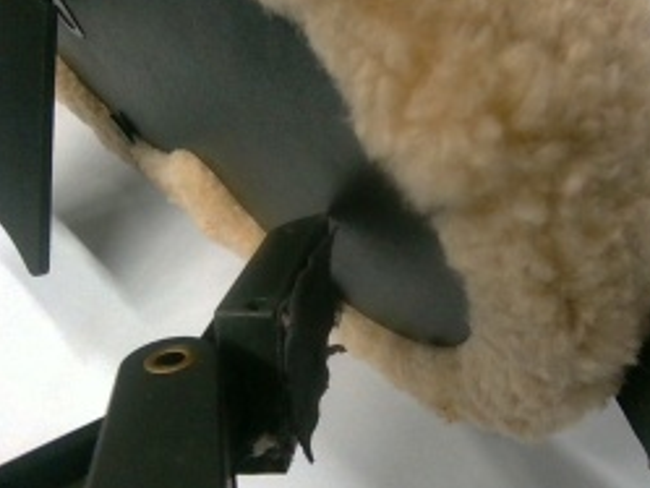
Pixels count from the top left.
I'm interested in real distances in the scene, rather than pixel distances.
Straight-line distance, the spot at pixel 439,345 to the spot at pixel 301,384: 4 centimeters.
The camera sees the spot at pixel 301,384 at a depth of 8 centimeters.
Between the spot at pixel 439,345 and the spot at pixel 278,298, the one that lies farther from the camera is the spot at pixel 439,345.
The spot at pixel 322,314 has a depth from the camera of 9 centimeters.
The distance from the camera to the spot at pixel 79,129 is 23 centimeters.
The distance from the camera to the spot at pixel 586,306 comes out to 7 centimeters.
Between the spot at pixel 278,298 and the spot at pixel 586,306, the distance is 4 centimeters.
